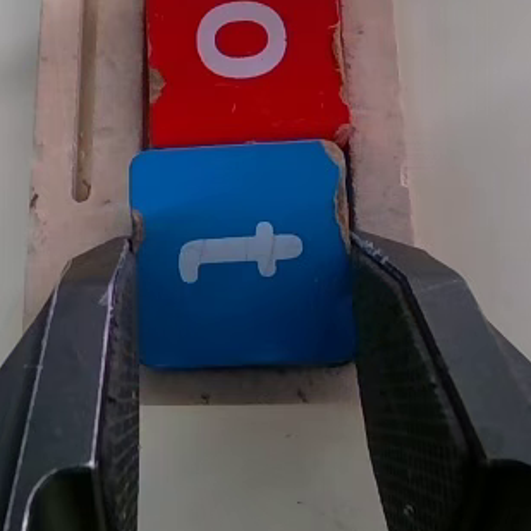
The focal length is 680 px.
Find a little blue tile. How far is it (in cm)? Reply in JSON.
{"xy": [239, 232], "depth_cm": 9.7}
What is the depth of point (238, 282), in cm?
9.5
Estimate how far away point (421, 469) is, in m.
0.067
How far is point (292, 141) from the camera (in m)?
0.107
